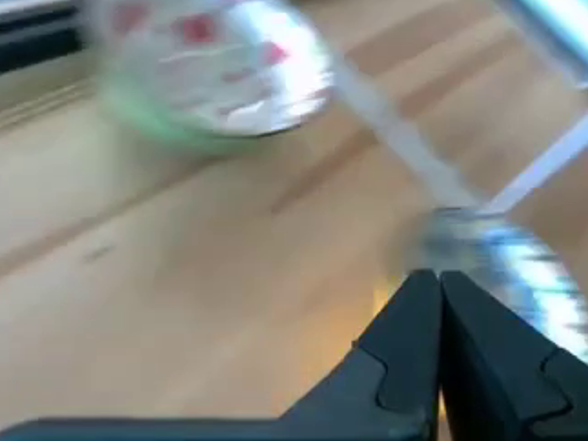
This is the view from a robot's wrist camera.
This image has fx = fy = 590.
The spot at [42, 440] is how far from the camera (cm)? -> around 3.7 cm
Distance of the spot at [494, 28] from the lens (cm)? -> around 57.1 cm
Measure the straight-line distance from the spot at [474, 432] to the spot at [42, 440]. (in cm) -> around 5.6 cm
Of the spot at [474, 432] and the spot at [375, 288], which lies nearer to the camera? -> the spot at [474, 432]
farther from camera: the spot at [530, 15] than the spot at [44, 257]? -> yes
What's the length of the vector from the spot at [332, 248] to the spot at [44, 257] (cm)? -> around 14.3 cm
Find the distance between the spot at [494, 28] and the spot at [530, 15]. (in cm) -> around 9.0 cm
